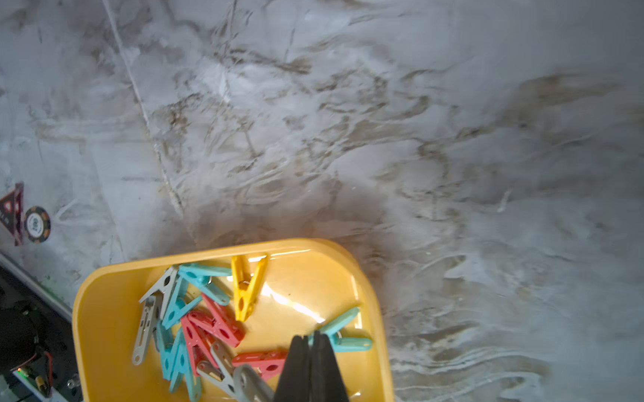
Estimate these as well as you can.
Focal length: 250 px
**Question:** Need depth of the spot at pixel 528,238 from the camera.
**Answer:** Roughly 7.4 inches.

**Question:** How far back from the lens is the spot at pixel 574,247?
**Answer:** Maybe 7.2 inches.

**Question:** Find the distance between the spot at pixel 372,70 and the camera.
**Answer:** It's 8.1 inches away.

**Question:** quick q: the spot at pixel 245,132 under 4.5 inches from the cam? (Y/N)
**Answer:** N

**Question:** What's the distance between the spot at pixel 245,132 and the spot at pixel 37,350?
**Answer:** 13.4 inches

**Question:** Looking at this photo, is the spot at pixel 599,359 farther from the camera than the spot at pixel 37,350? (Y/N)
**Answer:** N

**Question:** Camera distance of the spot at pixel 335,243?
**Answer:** Approximately 7.8 inches.

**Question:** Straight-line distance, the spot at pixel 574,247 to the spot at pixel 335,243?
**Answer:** Around 6.6 inches.

